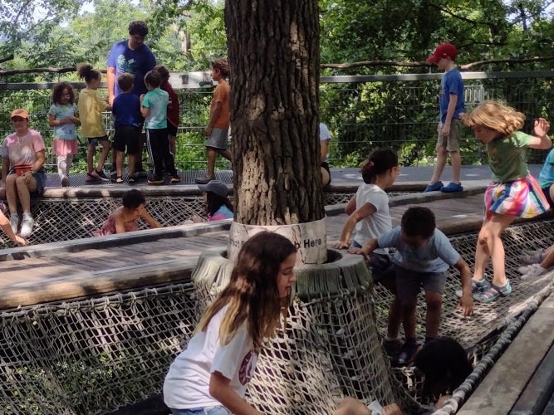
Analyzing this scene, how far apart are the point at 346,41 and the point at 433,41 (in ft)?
4.79

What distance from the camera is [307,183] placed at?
511 centimetres

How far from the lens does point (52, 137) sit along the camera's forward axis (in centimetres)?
1251

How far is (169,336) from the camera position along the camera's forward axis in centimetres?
639

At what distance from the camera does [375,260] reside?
680cm

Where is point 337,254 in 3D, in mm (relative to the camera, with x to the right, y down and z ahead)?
(285, 226, 5421)

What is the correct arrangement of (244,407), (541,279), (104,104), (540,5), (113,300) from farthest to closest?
1. (540,5)
2. (104,104)
3. (541,279)
4. (113,300)
5. (244,407)

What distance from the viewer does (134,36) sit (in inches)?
451

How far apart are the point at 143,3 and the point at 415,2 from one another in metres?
23.1

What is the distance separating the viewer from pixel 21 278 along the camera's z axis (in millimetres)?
7026

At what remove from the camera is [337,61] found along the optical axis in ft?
63.2

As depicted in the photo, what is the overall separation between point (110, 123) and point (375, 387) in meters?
8.61

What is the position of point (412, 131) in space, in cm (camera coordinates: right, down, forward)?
(168, -96, 1434)

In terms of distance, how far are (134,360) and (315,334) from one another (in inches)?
64.2

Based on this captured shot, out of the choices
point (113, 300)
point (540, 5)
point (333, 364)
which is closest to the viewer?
point (333, 364)

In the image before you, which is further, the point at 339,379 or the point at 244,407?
the point at 339,379

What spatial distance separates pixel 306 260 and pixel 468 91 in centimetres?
899

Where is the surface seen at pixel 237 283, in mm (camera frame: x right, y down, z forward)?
(-128, 246, 3612)

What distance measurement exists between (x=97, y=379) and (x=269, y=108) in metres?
2.08

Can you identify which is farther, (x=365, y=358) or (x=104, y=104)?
(x=104, y=104)

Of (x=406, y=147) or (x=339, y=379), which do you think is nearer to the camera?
(x=339, y=379)

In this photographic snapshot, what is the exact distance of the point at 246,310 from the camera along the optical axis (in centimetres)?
359

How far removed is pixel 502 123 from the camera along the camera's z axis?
7.65 metres
